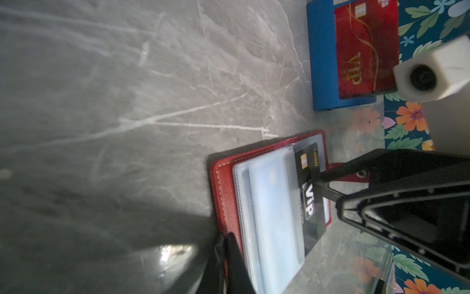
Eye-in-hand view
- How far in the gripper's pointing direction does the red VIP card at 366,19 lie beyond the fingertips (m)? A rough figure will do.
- 0.13 m.
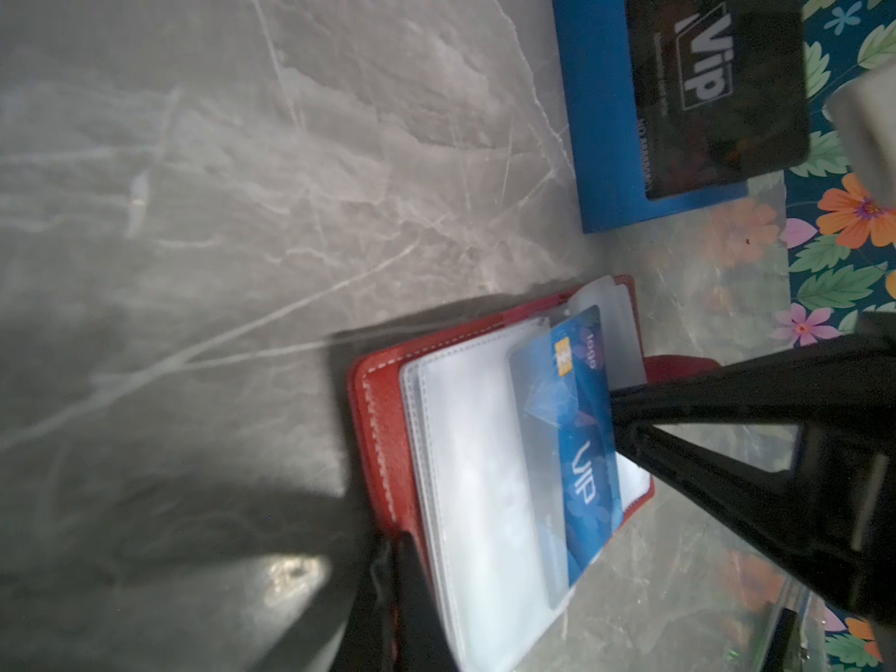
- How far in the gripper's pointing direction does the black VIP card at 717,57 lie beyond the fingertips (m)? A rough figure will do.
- 0.10 m.
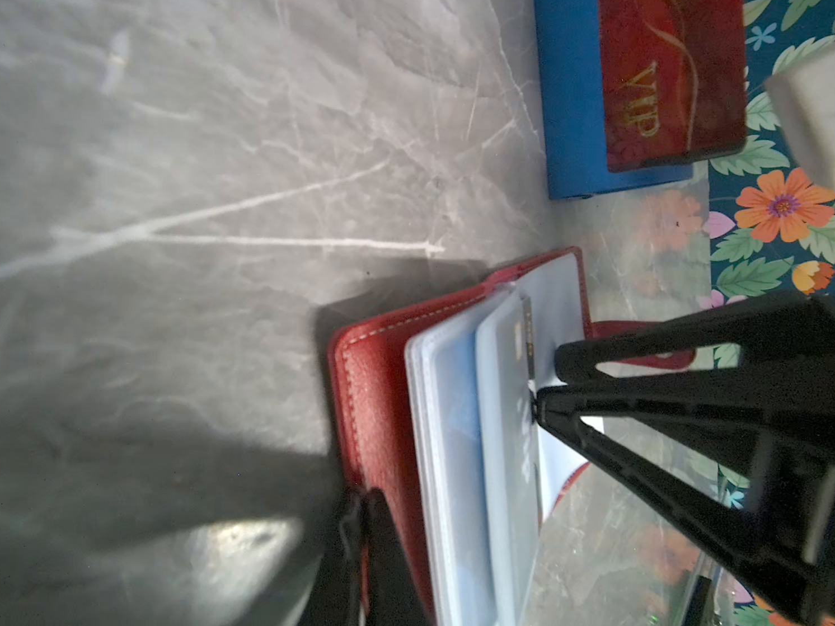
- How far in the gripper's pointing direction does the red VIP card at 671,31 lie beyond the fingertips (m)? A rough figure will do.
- 0.12 m.
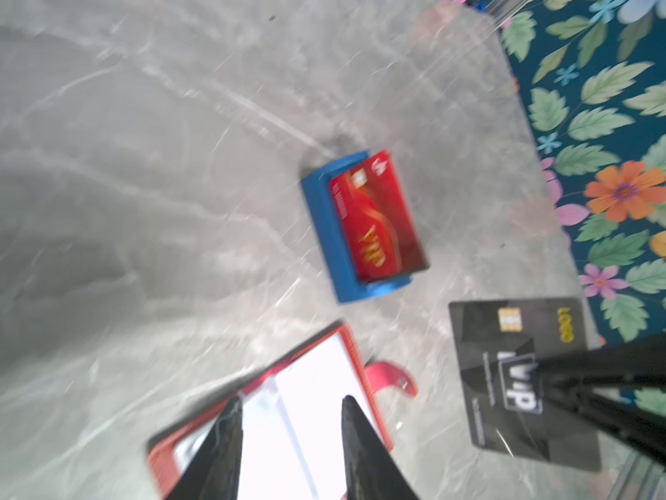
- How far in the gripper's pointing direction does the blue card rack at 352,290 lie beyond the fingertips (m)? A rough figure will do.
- 0.12 m.
